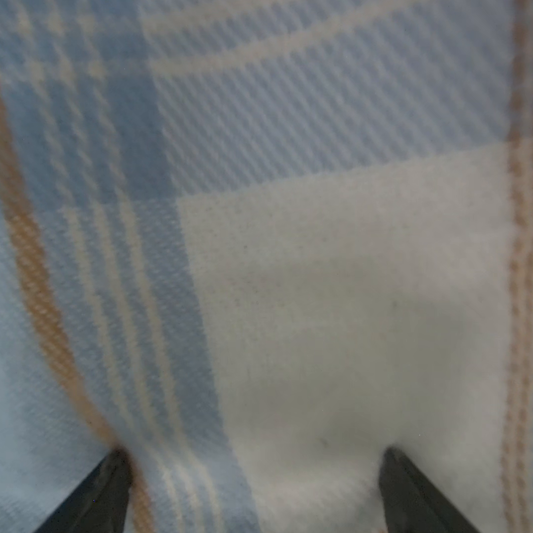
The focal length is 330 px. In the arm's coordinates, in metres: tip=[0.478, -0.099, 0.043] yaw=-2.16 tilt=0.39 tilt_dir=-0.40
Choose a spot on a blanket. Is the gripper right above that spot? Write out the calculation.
Blanket: pixel (299, 240)
Where the gripper would land: (253, 467)
Error right in the picture ≈ 0.010 m
Error up in the picture ≈ 0.060 m
Picture right, in the arm's axes = (cos(yaw), sin(yaw)) = (cos(-2.16), sin(-2.16)) = (-0.556, -0.831)
Picture up, in the arm's axes = (-sin(yaw), cos(yaw)) = (0.831, -0.556)
Move = error right * picture right + error up * picture up = 0.010 * (-0.556, -0.831) + 0.060 * (0.831, -0.556) = (0.044, -0.042) m
New position = tip + move = (0.478, -0.099) + (0.044, -0.042) = (0.522, -0.141) m
Length of the move = sqrt(0.044^2 + (-0.042)^2) = 0.061 m
Lined up (within 0.02 m)? 0.061 >= 0.02, so no
